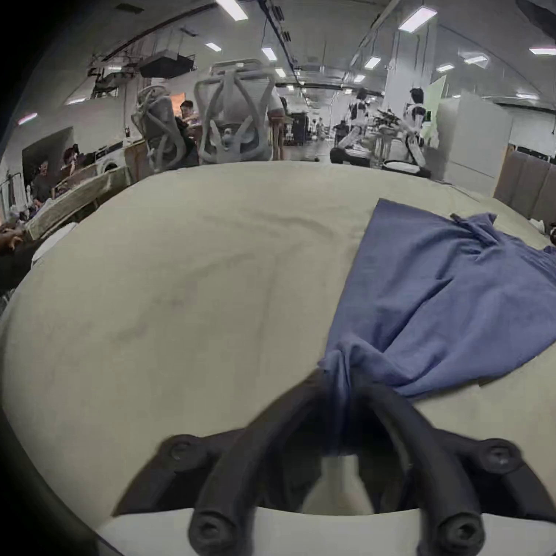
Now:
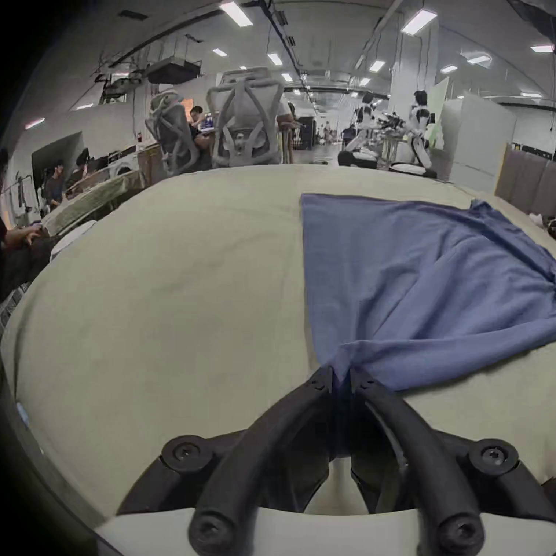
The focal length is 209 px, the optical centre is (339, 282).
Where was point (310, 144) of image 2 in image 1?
[302, 140]
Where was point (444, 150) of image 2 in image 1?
[439, 149]
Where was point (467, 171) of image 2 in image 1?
[463, 171]
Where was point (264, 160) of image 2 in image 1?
[253, 156]
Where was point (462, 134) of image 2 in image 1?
[458, 133]
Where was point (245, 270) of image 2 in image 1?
[216, 314]
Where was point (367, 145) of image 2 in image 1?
[360, 142]
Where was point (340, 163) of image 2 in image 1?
[333, 160]
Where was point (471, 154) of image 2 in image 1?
[466, 154]
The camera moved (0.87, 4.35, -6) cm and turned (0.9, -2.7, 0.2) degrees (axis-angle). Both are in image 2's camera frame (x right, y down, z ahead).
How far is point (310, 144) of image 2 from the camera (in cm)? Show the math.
Match in image 1: (302, 140)
Lens distortion: too large to triangulate
Estimated depth ≈ 582.5 cm
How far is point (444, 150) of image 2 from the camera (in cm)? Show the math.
Match in image 1: (439, 149)
Lens distortion: too large to triangulate
Estimated depth ≈ 273.3 cm
